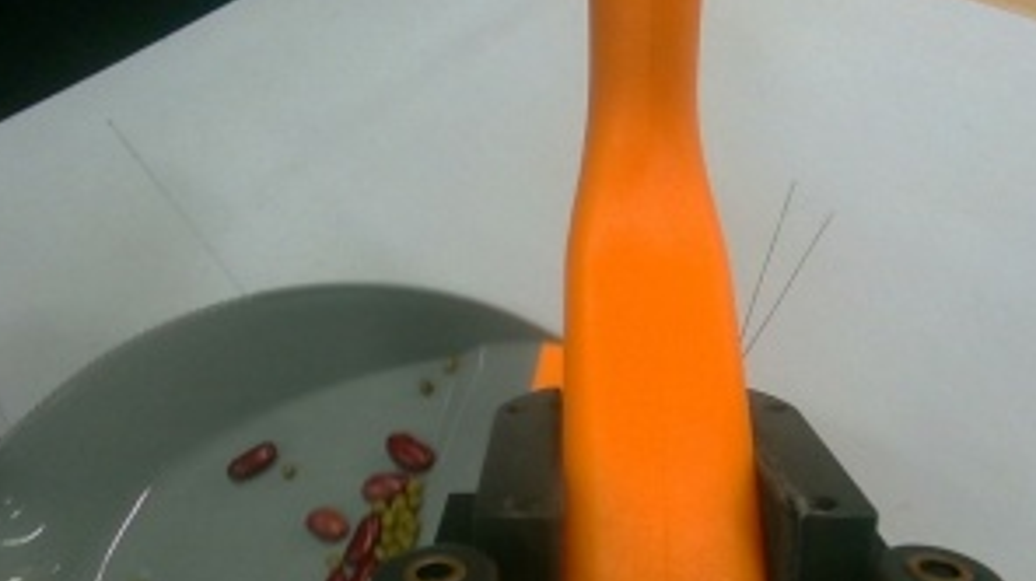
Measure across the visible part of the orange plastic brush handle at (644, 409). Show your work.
Real span: about 2.2 cm
Opposite edges: (565, 409), (747, 409)
Apparent span = 747 - 565 = 182 px
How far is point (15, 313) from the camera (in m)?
0.296
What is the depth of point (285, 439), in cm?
24.1
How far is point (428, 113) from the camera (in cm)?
32.3
